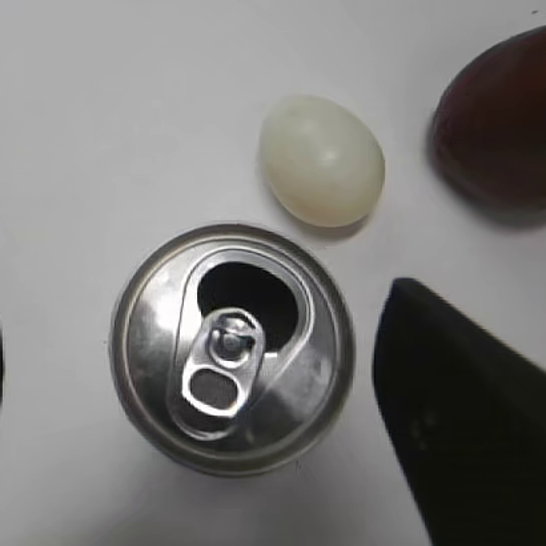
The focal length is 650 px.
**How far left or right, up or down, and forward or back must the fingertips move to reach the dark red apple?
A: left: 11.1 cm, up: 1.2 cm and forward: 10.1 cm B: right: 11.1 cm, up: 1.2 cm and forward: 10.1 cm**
B: right: 11.1 cm, up: 1.2 cm and forward: 10.1 cm

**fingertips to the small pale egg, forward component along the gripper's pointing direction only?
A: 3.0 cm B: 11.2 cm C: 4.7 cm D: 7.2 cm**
B: 11.2 cm

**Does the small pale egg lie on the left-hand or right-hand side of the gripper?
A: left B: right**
B: right

